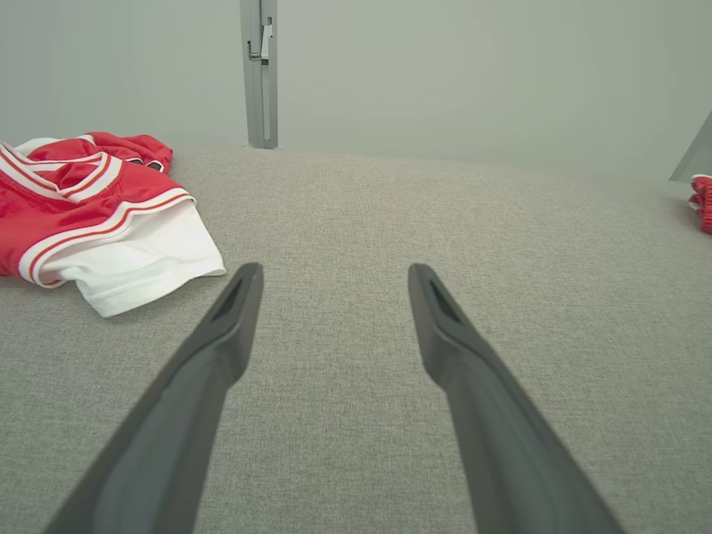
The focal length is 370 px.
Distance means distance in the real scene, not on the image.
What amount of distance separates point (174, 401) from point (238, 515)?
0.154m

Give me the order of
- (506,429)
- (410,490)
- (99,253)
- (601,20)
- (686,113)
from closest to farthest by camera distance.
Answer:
(506,429), (410,490), (99,253), (601,20), (686,113)

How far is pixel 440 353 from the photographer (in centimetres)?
8.1

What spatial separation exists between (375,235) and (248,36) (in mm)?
549

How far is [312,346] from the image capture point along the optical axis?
23.2cm

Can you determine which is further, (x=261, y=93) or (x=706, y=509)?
(x=261, y=93)

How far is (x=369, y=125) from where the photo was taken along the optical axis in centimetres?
75.8

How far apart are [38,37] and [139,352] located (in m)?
0.754

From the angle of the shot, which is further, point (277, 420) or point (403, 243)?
point (403, 243)

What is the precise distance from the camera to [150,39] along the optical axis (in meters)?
0.613

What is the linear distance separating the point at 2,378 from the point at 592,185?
0.614 metres

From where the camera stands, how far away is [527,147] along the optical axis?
0.795 meters

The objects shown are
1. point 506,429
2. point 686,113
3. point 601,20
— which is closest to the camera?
point 506,429

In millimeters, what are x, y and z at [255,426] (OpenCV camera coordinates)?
(-55, 88, 199)

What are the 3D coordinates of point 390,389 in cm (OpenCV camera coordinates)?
(2.1, 7.3, 22.1)

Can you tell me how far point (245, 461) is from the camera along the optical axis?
18.9cm

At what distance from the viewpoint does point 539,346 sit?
253 mm

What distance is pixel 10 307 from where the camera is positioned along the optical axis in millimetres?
226

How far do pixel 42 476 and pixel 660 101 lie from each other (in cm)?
104.4

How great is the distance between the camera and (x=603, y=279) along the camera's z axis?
0.310 meters

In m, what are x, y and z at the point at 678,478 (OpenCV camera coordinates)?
(0.184, 0.121, 0.215)

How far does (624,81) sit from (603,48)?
0.276ft
